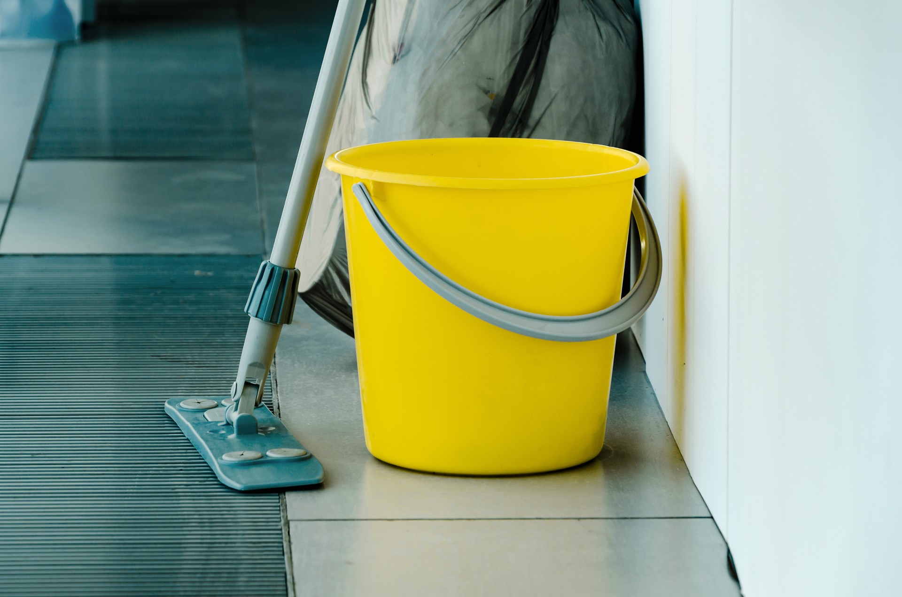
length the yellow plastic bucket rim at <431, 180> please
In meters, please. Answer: 0.282 m
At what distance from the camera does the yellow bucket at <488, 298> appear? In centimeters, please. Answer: 140.8 cm
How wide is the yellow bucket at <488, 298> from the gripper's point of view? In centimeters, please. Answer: 29.9 cm
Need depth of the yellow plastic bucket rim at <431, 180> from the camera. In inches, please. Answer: 54.2 in
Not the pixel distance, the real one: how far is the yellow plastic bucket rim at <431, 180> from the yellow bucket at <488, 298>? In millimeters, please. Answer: 117 mm
